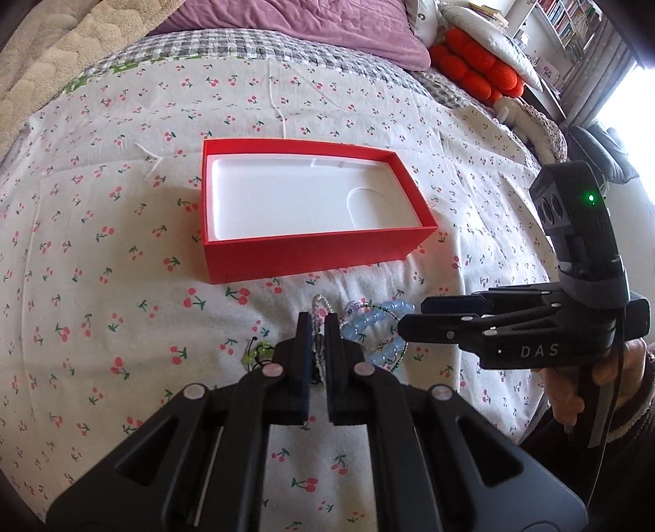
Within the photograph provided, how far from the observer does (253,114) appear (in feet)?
0.787

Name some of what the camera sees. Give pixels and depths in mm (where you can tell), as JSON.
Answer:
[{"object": "open red box", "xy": [319, 249], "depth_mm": 167}, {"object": "orange plush", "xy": [479, 69]}, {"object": "pale blue bead bracelet", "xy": [368, 323]}, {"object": "clear-bead bracelet", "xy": [319, 302]}, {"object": "green-bead bracelet", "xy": [257, 354]}, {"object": "purple pillow", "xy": [310, 28]}]

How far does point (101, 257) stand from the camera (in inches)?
5.32

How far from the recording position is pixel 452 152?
38.0cm

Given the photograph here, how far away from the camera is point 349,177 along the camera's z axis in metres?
0.211

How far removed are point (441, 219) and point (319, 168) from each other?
15.2 centimetres

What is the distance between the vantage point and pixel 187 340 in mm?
140

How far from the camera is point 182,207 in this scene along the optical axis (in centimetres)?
17.5

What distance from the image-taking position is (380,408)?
0.062 metres

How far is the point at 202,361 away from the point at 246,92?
1.069 ft

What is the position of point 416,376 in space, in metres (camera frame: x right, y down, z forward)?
(0.076, 0.094, 0.191)

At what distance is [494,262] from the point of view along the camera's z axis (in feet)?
0.952

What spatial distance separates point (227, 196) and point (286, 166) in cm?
5.8

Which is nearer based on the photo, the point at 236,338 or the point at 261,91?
the point at 236,338

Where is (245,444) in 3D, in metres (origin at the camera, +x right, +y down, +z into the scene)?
(-0.019, 0.043, 0.047)

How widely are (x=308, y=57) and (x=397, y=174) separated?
302 millimetres

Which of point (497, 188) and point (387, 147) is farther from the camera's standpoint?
point (497, 188)

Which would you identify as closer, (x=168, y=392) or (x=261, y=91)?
(x=168, y=392)
